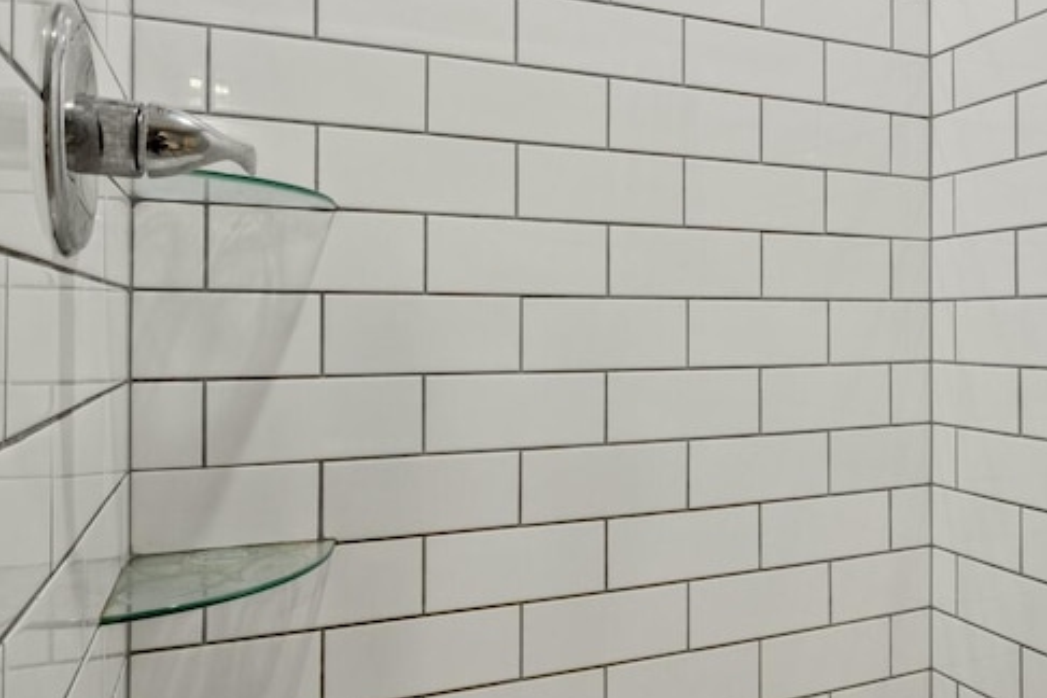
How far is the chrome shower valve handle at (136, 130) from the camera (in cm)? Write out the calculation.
Endpoints: (65, 7), (65, 259)
Real span ~ 15.5 cm
Apparent span = 259 - 7 = 252 px
Focal length ~ 1020 px
Depth = focal length * real span / apparent span = 1020 * 15.5 / 252 = 62.7 cm
